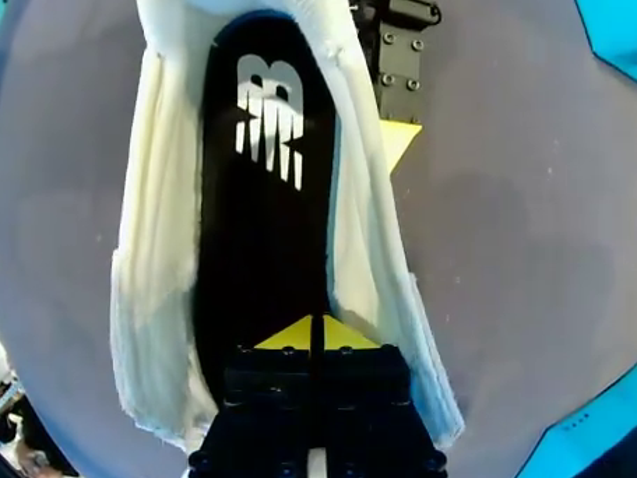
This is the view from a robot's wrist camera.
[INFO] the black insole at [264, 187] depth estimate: 0.113 m.
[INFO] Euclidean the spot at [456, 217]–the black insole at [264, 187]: 0.113 m.
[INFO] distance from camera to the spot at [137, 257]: 0.073 m.
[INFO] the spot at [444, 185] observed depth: 0.157 m.
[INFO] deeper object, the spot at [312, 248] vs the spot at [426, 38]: The spot at [426, 38].
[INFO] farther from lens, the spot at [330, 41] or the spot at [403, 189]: The spot at [403, 189].
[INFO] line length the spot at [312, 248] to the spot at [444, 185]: 0.091 m.
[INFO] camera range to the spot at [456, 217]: 0.160 m.
